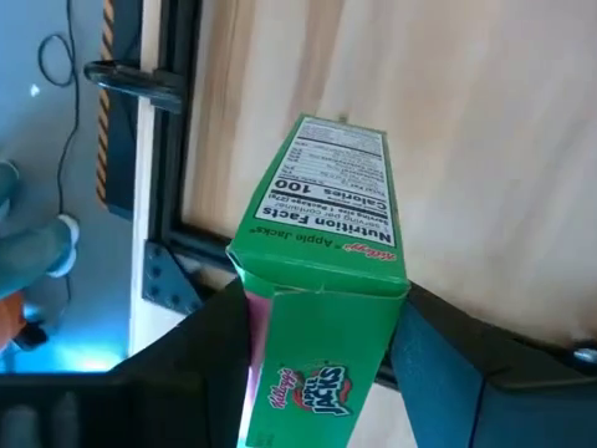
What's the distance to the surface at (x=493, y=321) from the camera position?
approximately 30.2 centimeters
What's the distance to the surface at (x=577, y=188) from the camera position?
approximately 25.4 centimeters
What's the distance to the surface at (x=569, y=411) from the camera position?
approximately 4.7 centimeters
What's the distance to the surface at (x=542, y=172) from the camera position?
approximately 25.6 centimeters
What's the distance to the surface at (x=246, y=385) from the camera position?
approximately 9.4 centimeters
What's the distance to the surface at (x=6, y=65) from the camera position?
approximately 135.3 centimeters
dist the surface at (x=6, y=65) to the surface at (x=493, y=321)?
approximately 168.0 centimeters
